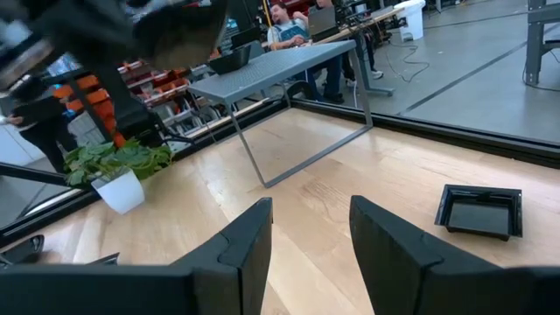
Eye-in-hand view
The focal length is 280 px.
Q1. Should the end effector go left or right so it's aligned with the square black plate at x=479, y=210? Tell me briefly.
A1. Right for the square black plate at x=479, y=210.

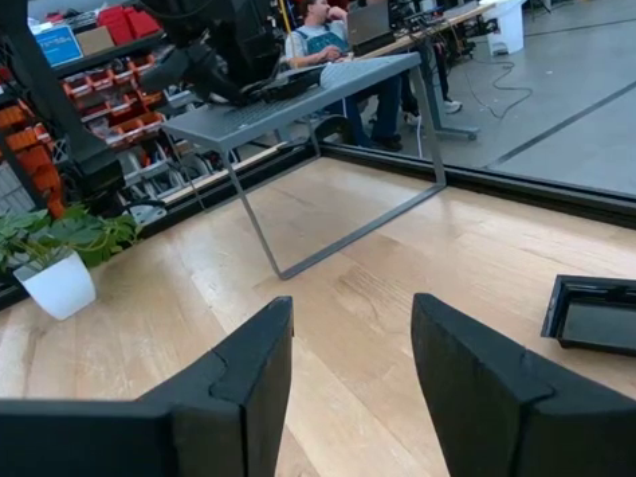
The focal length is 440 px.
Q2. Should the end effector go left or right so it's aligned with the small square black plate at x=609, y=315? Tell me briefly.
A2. Right for the small square black plate at x=609, y=315.

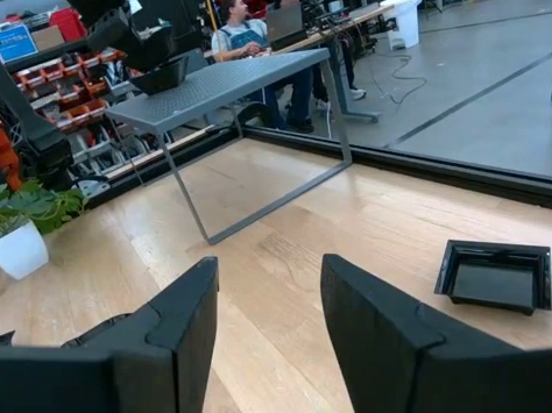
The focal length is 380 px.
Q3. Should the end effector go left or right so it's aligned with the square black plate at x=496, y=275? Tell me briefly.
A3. Right for the square black plate at x=496, y=275.

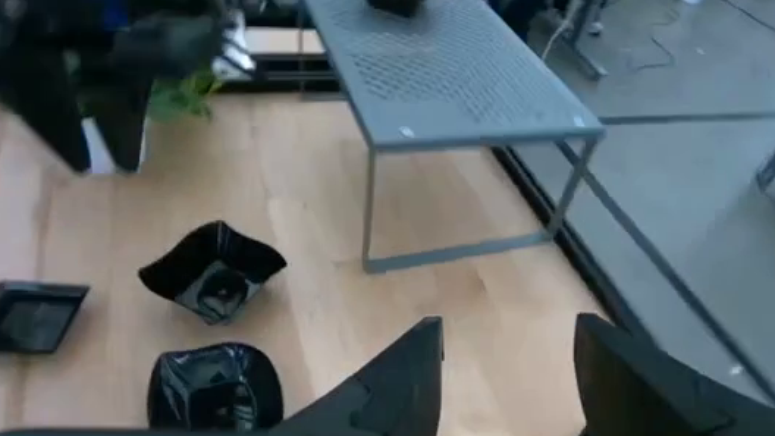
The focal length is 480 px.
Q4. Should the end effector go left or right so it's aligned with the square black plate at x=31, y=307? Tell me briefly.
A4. Left for the square black plate at x=31, y=307.

